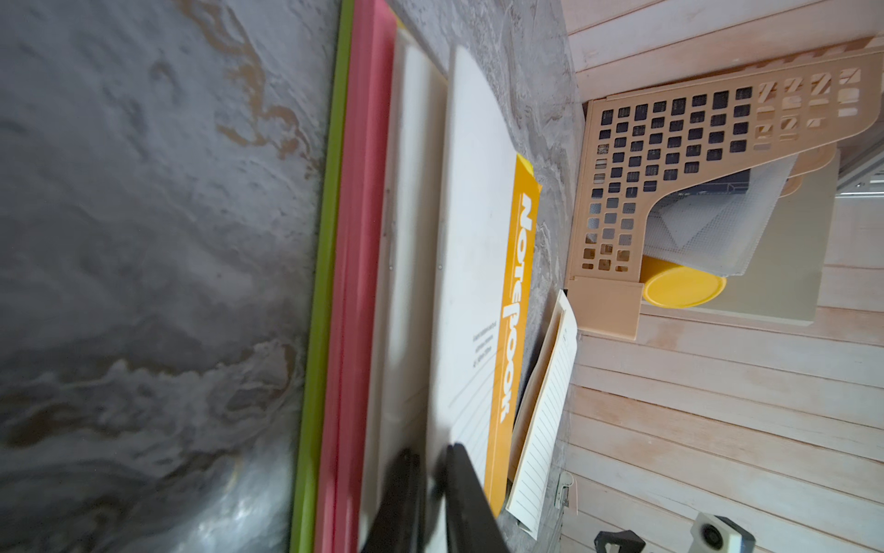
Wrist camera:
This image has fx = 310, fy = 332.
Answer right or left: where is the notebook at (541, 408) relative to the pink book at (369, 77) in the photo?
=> right
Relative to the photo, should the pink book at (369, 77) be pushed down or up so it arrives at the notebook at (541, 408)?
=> down
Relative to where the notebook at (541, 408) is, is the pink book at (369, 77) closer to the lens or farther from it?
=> closer
